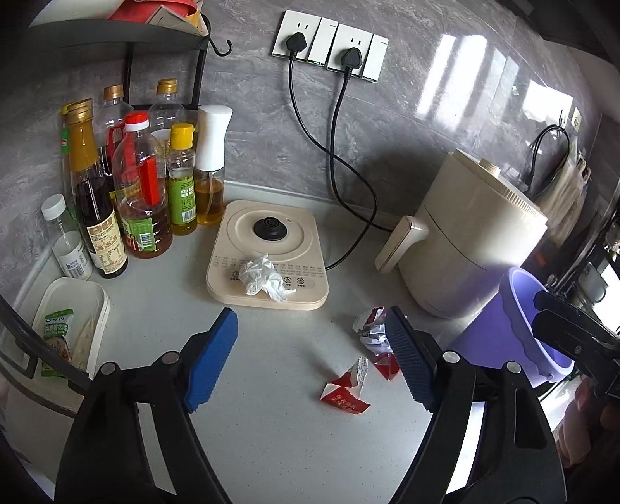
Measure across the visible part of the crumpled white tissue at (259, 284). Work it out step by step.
Physical size ~ 4.9 cm
Opposite edges: (246, 294), (278, 272)
Apparent size = sqrt((278 - 246)**2 + (294 - 272)**2) = 39 px
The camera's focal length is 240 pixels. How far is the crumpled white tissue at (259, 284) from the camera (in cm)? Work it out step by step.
Distance from the camera = focal length * physical size / apparent size = 240 * 4.9 / 39 = 30.2 cm
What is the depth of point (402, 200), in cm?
48.2
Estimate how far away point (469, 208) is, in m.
0.279
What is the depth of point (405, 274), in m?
0.406
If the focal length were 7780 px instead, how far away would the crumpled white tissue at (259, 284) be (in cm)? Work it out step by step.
Distance from the camera = focal length * physical size / apparent size = 7780 * 4.9 / 39 = 977.5 cm
